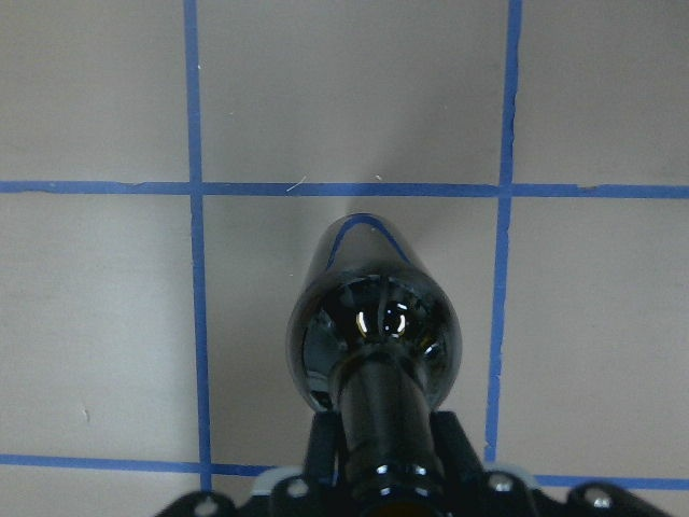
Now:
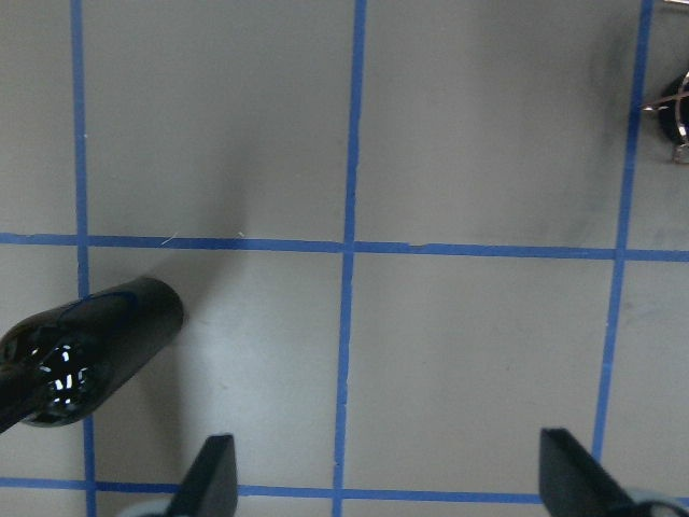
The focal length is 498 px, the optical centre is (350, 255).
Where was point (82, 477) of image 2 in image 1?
[196, 459]
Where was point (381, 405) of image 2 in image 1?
[540, 376]
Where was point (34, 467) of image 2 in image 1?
[142, 449]
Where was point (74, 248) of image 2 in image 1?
[187, 197]
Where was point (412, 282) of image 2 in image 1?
[581, 230]
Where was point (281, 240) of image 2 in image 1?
[425, 184]
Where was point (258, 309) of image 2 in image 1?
hidden
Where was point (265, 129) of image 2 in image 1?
[408, 52]
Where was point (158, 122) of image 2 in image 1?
[284, 47]
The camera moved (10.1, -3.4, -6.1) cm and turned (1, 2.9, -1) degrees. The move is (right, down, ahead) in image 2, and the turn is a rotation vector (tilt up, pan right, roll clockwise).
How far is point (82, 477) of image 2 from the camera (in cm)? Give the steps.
In image 1: (196, 459)
Lens distortion: small
Corrected for the turn = (196, 459) rotated by (-1, -2.9, 1) degrees = (163, 470)
Parallax in x = 163 - 82 = 81 px
Pixels from centre = 163 - 350 = -187 px
Depth = (focal length · move right - pixels from centre · move ahead) / parallax = (498 · 10.1 - (-187) · (-6.1)) / 81 = (5029.8 - 1140.7) / 81 = 3889.1 / 81 = 48.0 cm
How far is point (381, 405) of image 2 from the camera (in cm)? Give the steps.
In image 1: (540, 376)
Lens distortion: small
Corrected for the turn = (540, 376) rotated by (-1, -2.9, 1) degrees = (510, 386)
Parallax in x = 510 - 381 = 129 px
Pixels from centre = 510 - 350 = 160 px
Depth = (focal length · move right - pixels from centre · move ahead) / parallax = (498 · 10.1 - 160 · (-6.1)) / 129 = (5029.8 - (-976)) / 129 = 6005.8 / 129 = 46.6 cm
